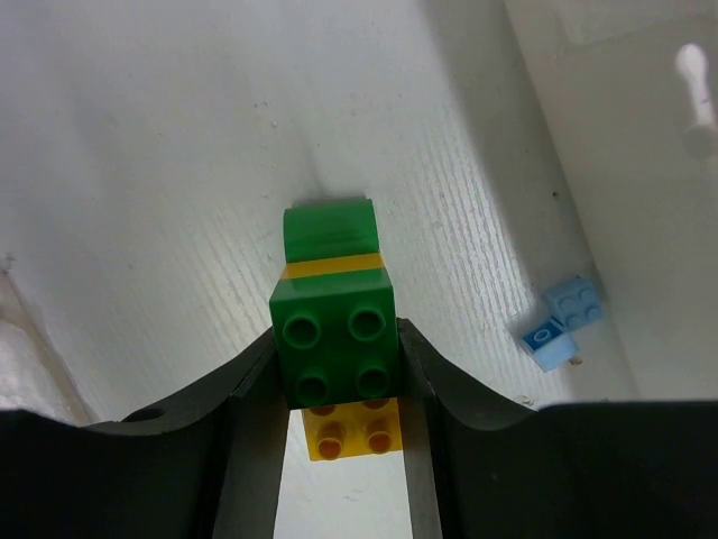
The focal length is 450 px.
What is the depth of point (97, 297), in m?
0.172
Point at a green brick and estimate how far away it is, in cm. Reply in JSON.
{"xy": [332, 320], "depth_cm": 11.6}
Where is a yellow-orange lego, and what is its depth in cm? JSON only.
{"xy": [352, 429], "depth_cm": 13.7}
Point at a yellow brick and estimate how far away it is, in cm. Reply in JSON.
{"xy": [355, 263], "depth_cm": 13.7}
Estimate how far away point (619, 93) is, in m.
0.106
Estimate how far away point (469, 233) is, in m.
0.169
